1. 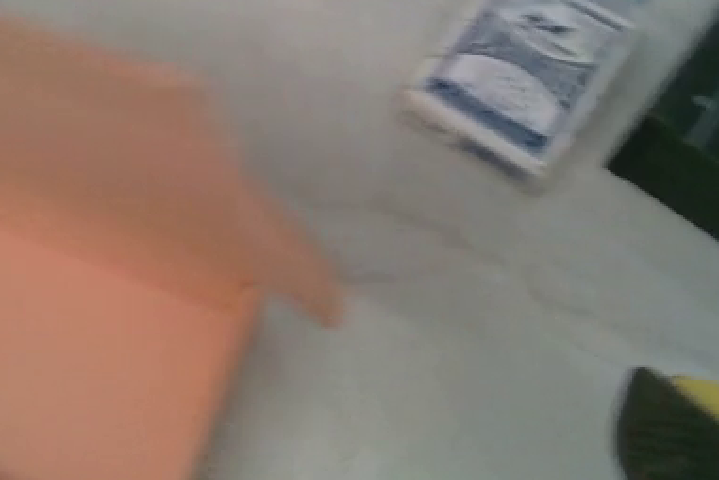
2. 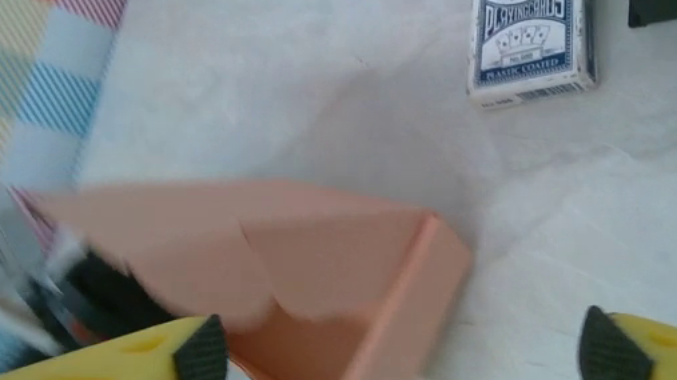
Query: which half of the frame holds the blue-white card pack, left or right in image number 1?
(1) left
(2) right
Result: 2
